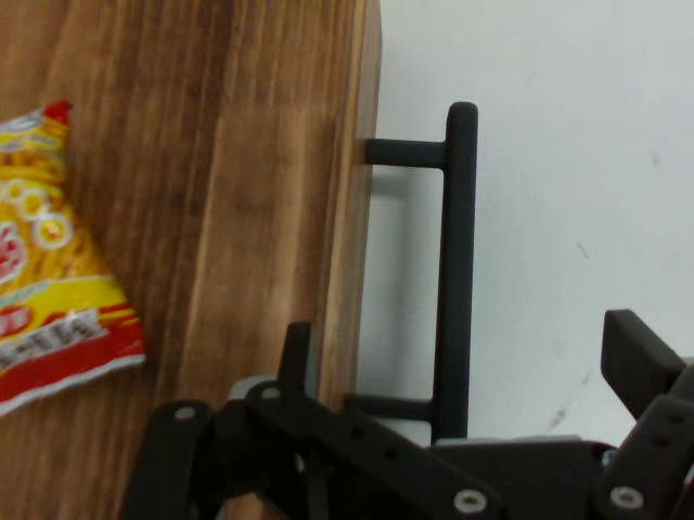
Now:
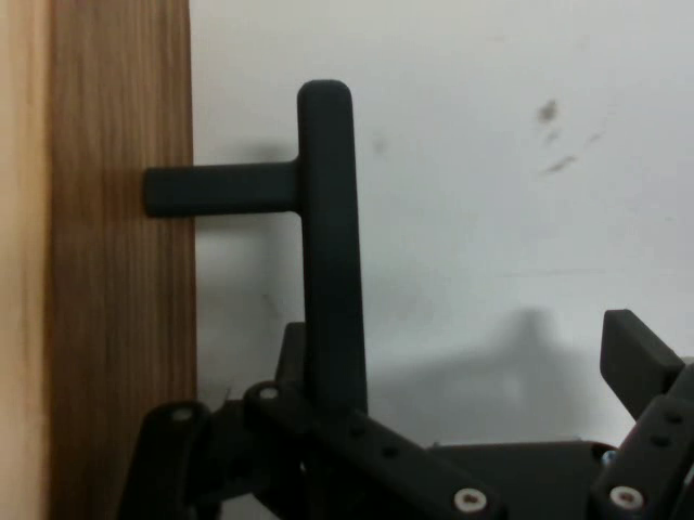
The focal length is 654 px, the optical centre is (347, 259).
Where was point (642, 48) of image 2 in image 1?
out of view
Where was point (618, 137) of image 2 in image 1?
out of view
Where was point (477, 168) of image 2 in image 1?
out of view
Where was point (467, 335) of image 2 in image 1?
out of view
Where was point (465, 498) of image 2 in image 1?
on the gripper
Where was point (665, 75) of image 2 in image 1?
out of view
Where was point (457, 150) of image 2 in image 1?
out of view
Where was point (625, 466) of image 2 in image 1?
on the gripper
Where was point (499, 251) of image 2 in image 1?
out of view
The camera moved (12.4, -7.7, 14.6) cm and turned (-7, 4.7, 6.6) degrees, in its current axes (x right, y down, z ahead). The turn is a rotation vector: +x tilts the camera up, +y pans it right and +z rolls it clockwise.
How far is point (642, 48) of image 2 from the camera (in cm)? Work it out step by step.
Same point in image 1: out of view, so can't triangulate
Depth ≈ 23.0 cm
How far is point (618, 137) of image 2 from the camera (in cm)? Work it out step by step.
Same point in image 1: out of view, so can't triangulate
Depth ≈ 22.6 cm
